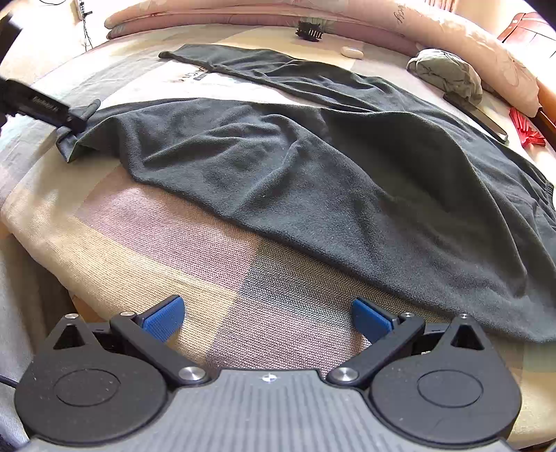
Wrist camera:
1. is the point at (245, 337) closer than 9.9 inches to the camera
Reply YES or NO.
YES
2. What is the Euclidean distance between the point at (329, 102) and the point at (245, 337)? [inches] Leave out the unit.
11.0
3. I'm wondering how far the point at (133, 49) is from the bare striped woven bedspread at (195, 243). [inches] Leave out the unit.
30.2
